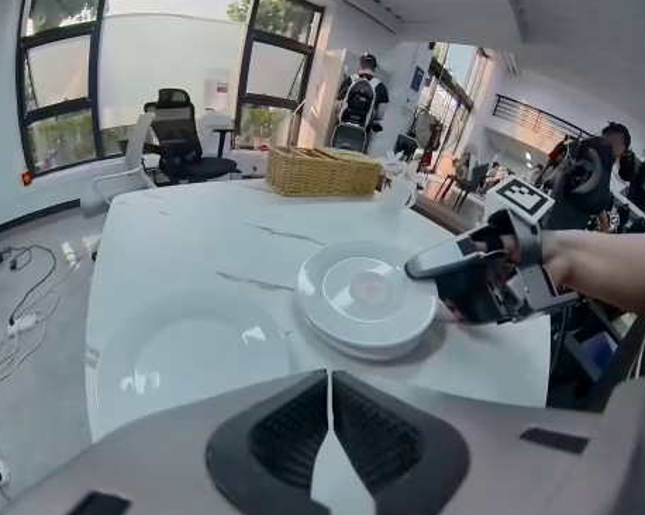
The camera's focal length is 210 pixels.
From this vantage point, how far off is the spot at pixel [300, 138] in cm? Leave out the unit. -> 296
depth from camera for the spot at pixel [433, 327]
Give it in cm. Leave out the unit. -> 24
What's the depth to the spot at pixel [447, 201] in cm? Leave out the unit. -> 307
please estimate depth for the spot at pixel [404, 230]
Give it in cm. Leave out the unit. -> 46
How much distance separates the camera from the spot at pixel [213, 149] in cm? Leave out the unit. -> 193
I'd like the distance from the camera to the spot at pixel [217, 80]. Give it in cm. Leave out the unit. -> 167
